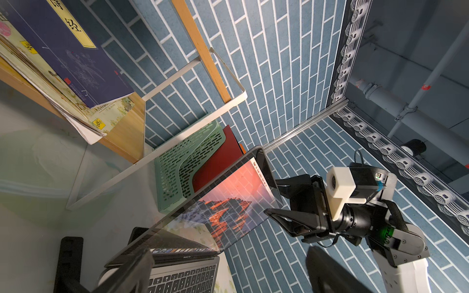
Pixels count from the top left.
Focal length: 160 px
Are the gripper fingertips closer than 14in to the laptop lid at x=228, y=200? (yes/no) yes
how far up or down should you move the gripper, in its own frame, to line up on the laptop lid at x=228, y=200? 2.9in down
